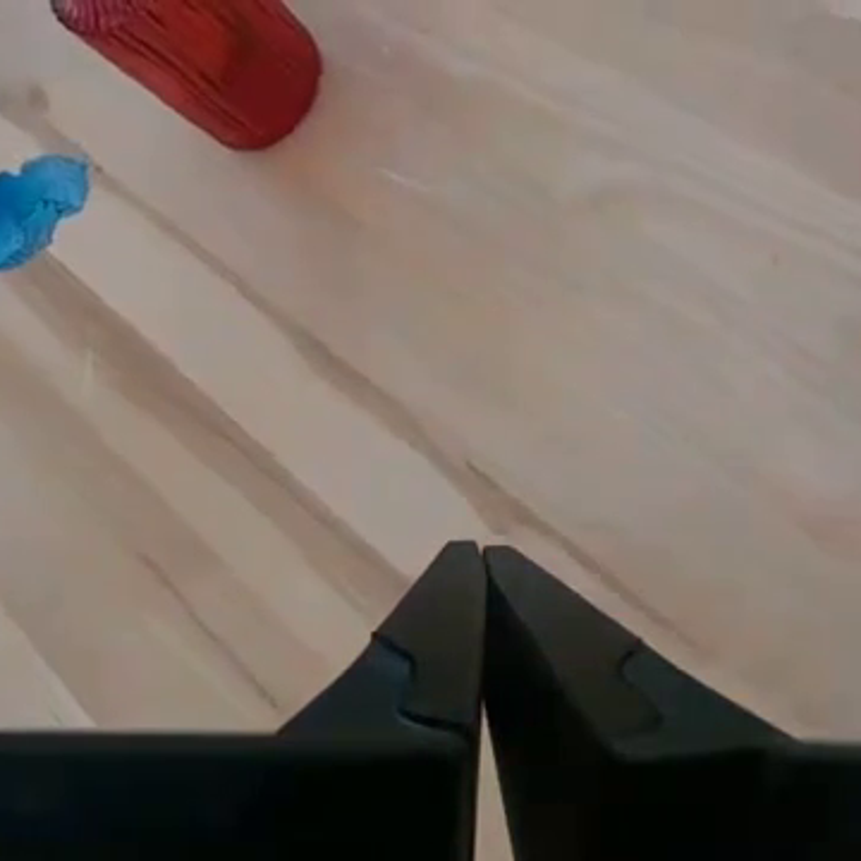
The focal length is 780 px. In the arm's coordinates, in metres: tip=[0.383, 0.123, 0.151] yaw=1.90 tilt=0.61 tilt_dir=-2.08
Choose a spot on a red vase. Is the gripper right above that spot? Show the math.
Red vase: at (221, 56)
Spot straight below the gripper: (652, 526)
Gap right in the image: about -0.132 m
Gap up in the image: about 0.164 m
Image right, in the arm's axes = (cos(yaw), sin(yaw)) = (cos(1.90), sin(1.90)) = (-0.323, 0.946)
Image up, in the arm's axes = (-sin(yaw), cos(yaw)) = (-0.946, -0.323)
Move = gap right * image right + gap up * image up = -0.132 * (-0.323, 0.946) + 0.164 * (-0.946, -0.323) = (-0.113, -0.178) m
New position = tip + move = (0.383, 0.123) + (-0.113, -0.178) = (0.270, -0.055) m
Distance to move = sqrt((-0.113)^2 + (-0.178)^2) = 0.211 m
Lined up (within 0.02 m)? 0.211 >= 0.02, so no
